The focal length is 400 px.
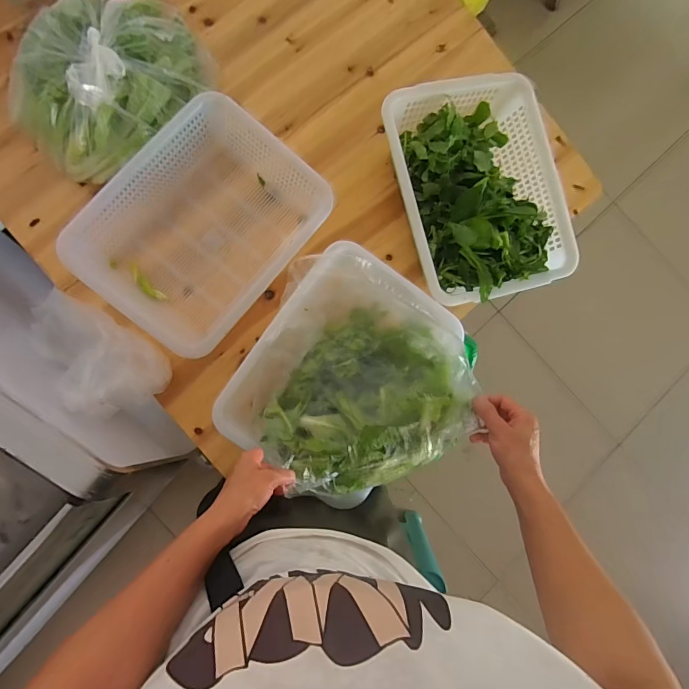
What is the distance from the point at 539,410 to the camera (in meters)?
1.583

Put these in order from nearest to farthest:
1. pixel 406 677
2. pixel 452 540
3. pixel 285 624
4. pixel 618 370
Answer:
pixel 406 677, pixel 285 624, pixel 452 540, pixel 618 370

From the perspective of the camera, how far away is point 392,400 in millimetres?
514

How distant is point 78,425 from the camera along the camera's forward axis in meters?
0.517

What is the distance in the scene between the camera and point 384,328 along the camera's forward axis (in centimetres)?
63.2

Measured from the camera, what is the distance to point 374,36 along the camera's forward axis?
70.1 cm

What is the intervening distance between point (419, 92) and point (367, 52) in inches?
6.74

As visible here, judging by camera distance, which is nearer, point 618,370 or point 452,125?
point 452,125

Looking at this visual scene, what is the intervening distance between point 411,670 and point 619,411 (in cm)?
152.7

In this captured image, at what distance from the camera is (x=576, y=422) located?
142.7 cm

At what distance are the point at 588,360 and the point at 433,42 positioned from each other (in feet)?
4.121

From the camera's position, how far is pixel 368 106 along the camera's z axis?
0.694m

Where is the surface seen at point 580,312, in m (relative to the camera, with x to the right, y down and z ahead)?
(0.890, -0.121, 1.507)

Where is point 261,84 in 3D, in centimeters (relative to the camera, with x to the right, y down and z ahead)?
(-13.8, -43.4, 66.5)

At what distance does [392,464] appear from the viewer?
0.504 metres

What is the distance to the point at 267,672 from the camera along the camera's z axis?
0.632 ft

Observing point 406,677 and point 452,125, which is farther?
point 452,125

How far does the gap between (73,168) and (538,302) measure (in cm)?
160.4

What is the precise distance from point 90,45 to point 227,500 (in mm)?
576

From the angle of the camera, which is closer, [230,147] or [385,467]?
[385,467]

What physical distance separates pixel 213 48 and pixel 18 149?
0.337m

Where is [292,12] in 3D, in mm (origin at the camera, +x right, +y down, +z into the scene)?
(-88, -563, 677)

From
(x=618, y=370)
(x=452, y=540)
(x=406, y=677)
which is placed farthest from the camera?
(x=618, y=370)
